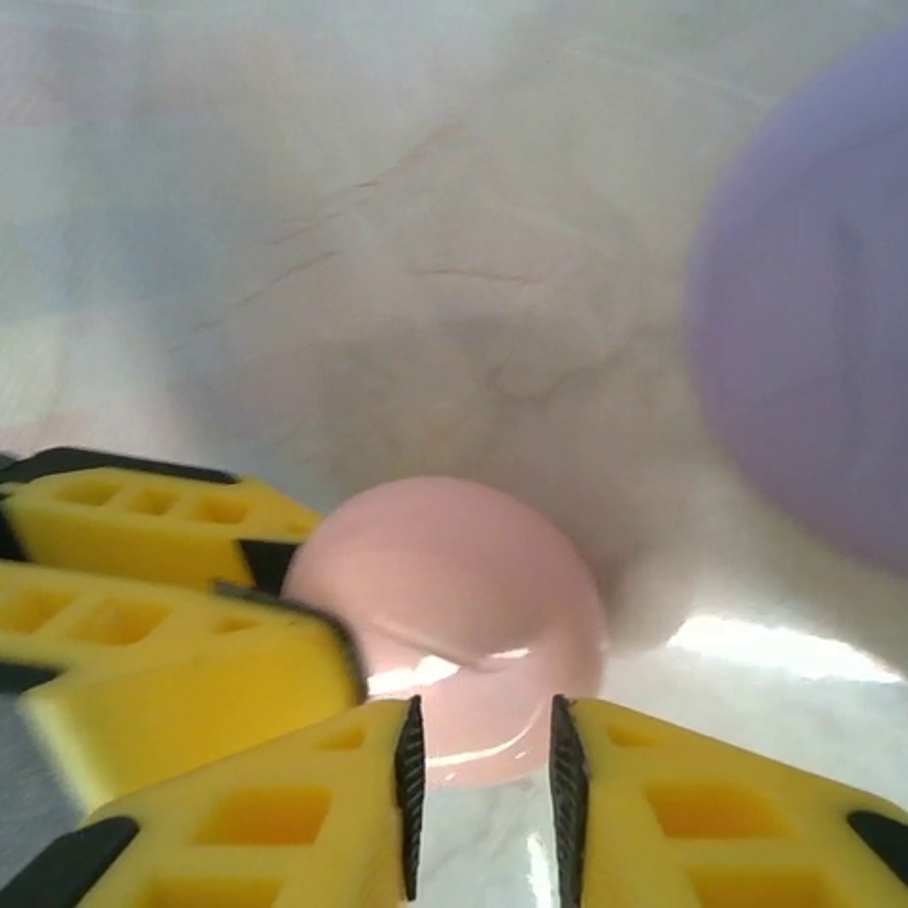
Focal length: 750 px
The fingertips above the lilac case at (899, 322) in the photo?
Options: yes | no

no

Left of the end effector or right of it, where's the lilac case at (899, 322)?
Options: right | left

right

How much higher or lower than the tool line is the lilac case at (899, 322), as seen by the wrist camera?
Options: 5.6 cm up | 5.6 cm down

5.6 cm up

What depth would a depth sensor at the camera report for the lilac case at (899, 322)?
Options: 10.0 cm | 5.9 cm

5.9 cm

